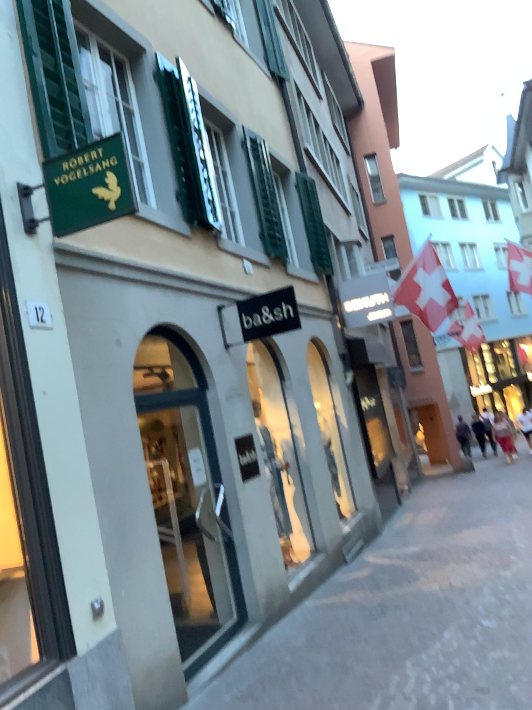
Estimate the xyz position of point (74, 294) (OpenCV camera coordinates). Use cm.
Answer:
(-120, -34, 378)

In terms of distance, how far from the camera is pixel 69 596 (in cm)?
314

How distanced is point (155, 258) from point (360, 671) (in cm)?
327

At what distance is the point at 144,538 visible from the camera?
3924 millimetres

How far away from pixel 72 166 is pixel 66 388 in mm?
1274

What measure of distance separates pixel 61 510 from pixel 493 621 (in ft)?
10.2

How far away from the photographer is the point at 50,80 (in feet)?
13.1

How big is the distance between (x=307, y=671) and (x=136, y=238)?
3379 mm

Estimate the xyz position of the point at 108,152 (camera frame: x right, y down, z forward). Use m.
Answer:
(-0.89, -1.10, 3.39)

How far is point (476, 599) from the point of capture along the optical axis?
15.5 feet

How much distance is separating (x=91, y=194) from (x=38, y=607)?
221 centimetres

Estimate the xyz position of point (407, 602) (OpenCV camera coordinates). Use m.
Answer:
(1.18, 2.10, 4.95)

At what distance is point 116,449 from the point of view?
384 centimetres

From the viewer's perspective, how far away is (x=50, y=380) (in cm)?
336

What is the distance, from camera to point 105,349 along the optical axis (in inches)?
157

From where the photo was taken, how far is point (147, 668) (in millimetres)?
3631

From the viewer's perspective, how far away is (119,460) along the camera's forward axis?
12.6 feet
